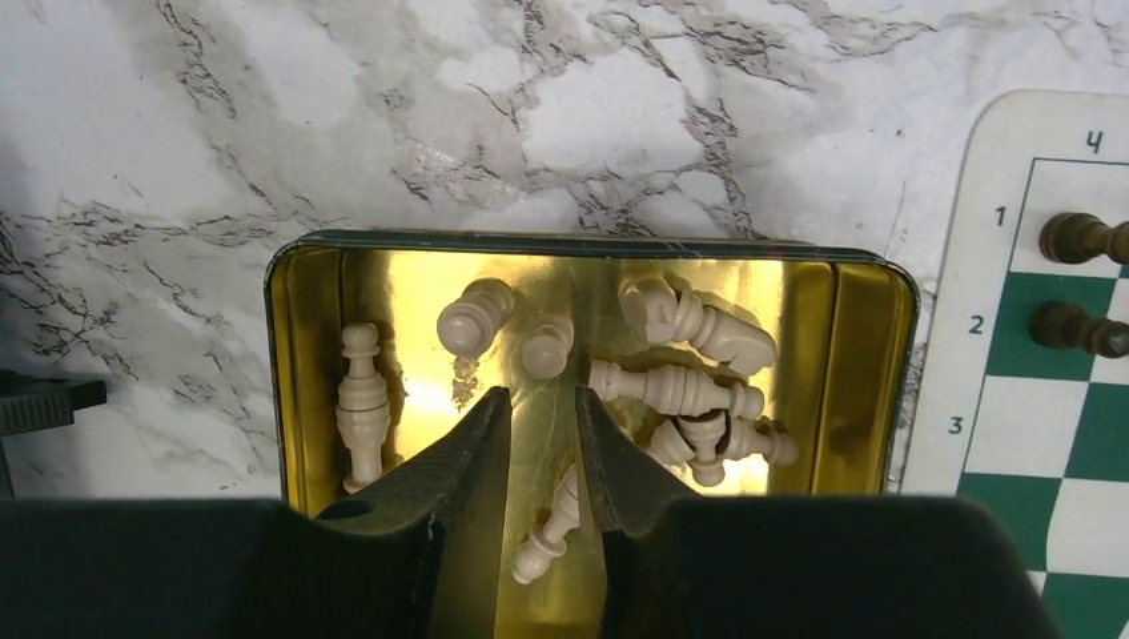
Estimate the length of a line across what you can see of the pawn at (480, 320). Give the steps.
Actual size ≈ 1.4 cm
Endpoints: (454, 302), (497, 331)
Size in the image = √((497 − 454)² + (331 − 302)²) = 52 px
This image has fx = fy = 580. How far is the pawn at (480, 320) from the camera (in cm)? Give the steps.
Distance = focal length × actual size ÷ size in the image = 580 × 1.4 ÷ 52 = 15.6 cm
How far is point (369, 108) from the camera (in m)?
0.190
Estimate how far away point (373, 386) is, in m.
0.191
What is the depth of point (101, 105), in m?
0.192
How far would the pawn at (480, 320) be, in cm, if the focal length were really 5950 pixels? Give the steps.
Distance = focal length × actual size ÷ size in the image = 5950 × 1.4 ÷ 52 = 160.2 cm
